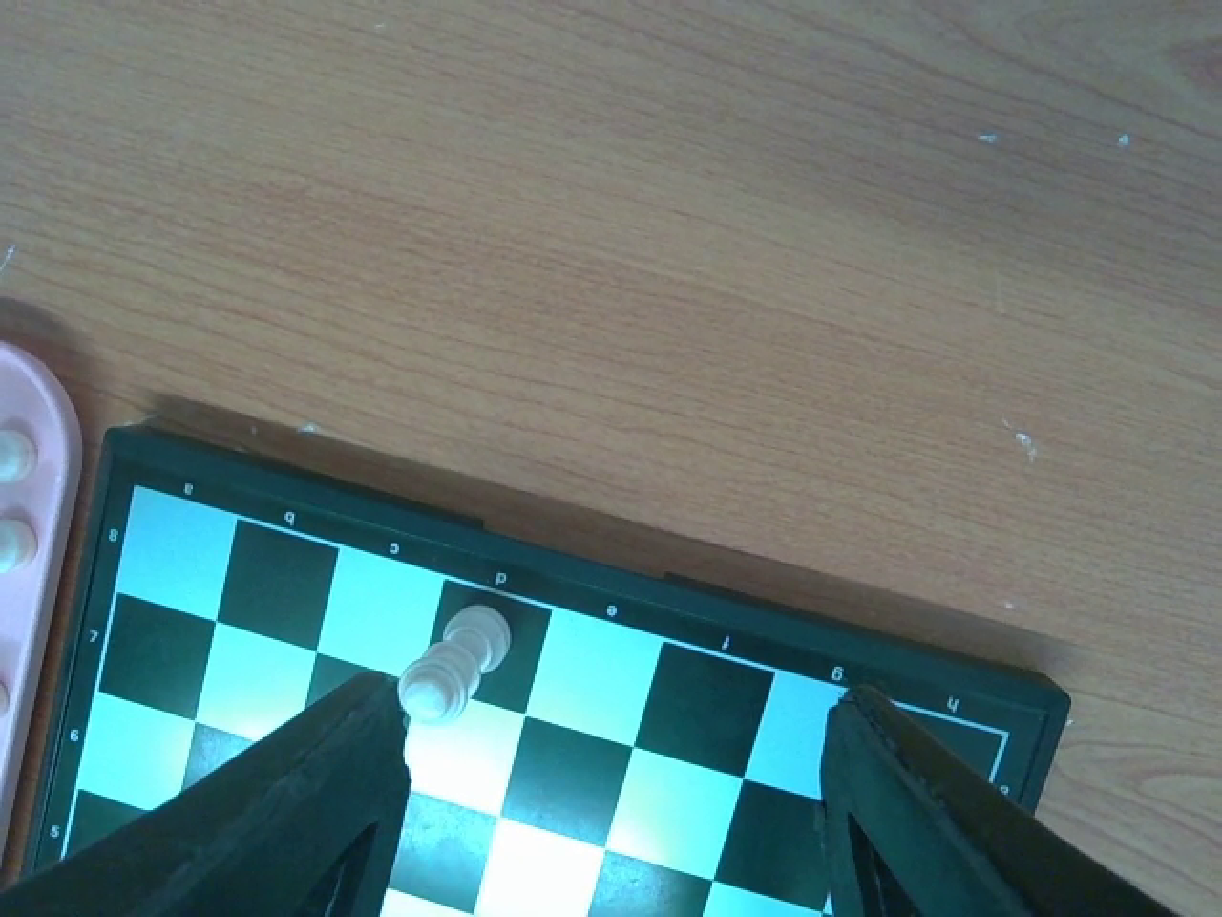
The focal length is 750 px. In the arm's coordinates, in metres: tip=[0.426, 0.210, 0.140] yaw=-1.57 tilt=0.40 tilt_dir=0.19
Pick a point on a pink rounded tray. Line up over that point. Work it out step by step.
Pink rounded tray: pixel (35, 409)
Going straight down, the gripper lands at: (657, 550)
Offset right in the picture ~ -0.193 m
Offset up in the picture ~ 0.041 m
Picture right, in the arm's axes = (cos(yaw), sin(yaw)) = (cos(-1.57), sin(-1.57)) = (0.001, -1.000)
Picture up, in the arm's axes = (-sin(yaw), cos(yaw)) = (1.000, 0.001)
Move = offset right * picture right + offset up * picture up = -0.193 * (0.001, -1.000) + 0.041 * (1.000, 0.001) = (0.041, 0.193) m
Goal = tip + move = (0.426, 0.210) + (0.041, 0.193) = (0.467, 0.403) m
Distance to move = sqrt(0.041**2 + 0.193**2) = 0.197 m
Lined up before the move (within 0.02 m)? 0.197 >= 0.02, so no
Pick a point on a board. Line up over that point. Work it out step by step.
Board: pixel (631, 768)
Going straight down, the gripper lands at: (657, 550)
Offset right in the picture ~ -0.006 m
Offset up in the picture ~ -0.059 m
Picture right, in the arm's axes = (cos(yaw), sin(yaw)) = (cos(-1.57), sin(-1.57)) = (0.001, -1.000)
Picture up, in the arm's axes = (-sin(yaw), cos(yaw)) = (1.000, 0.001)
Move = offset right * picture right + offset up * picture up = -0.006 * (0.001, -1.000) + (-0.059) * (1.000, 0.001) = (-0.059, 0.006) m
Goal = tip + move = (0.426, 0.210) + (-0.059, 0.006) = (0.367, 0.216) m
Distance to move = sqrt((-0.059)**2 + 0.006**2) = 0.059 m
Lined up before the move (within 0.02 m)? 0.059 >= 0.02, so no
